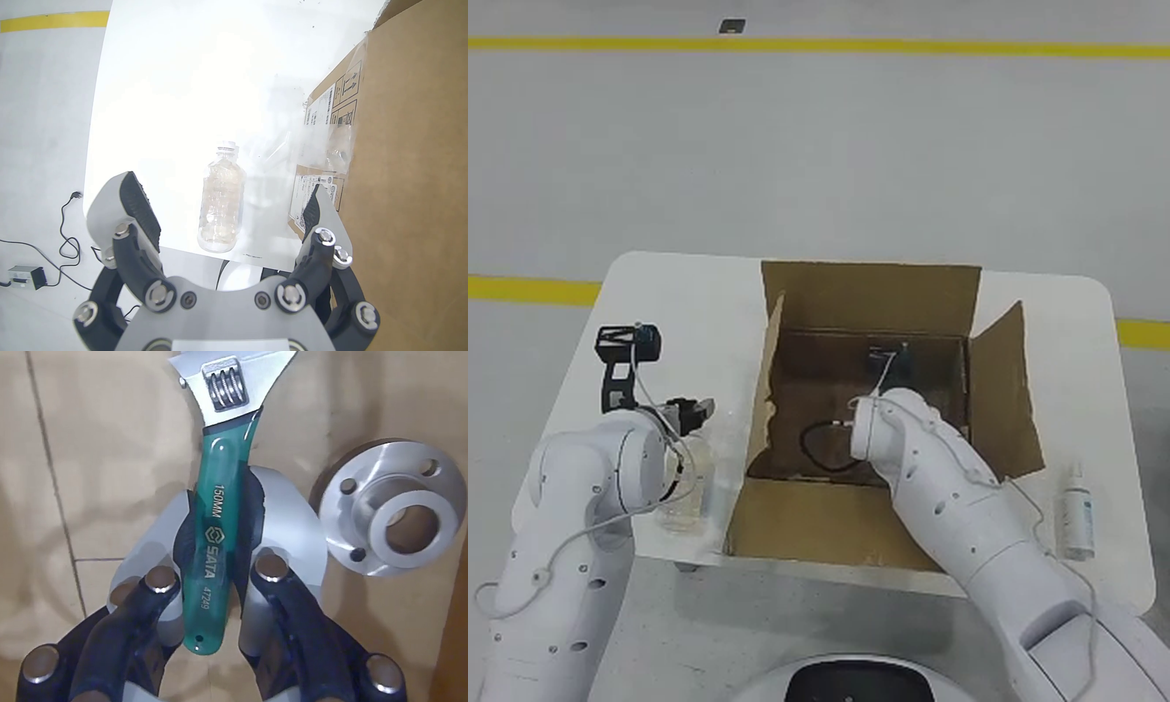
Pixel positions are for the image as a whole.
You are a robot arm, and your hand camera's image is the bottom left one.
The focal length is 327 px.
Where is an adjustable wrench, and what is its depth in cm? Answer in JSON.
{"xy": [232, 366], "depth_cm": 10.9}
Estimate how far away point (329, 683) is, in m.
0.062
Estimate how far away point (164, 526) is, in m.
0.106
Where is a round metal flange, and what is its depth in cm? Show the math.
Location: (374, 487)
Edge pixels: (375, 444), (412, 568)
Size in the image = sqrt((412 - 375)**2 + (568 - 444)**2) = 129 px
Physical size ~ 4.6 cm
Depth = focal length * physical size / size in the image = 327 * 4.6 / 129 = 11.7 cm
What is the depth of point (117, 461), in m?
0.136
